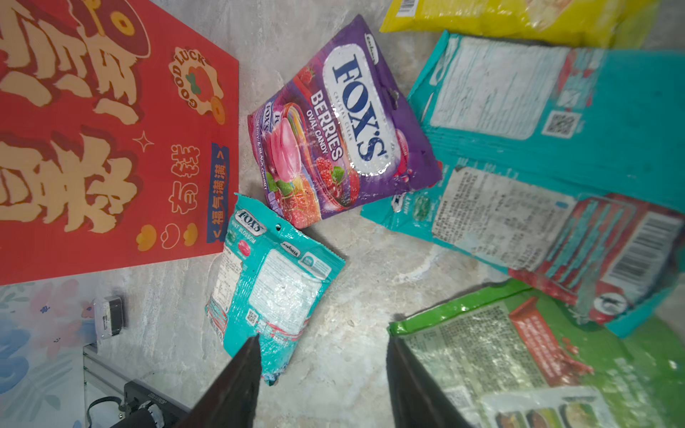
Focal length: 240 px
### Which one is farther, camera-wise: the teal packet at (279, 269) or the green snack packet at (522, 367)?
the teal packet

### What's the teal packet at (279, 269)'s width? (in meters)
0.107 meters

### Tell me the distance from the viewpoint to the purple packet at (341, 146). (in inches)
7.5 inches

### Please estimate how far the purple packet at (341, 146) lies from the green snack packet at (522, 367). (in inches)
7.2 inches

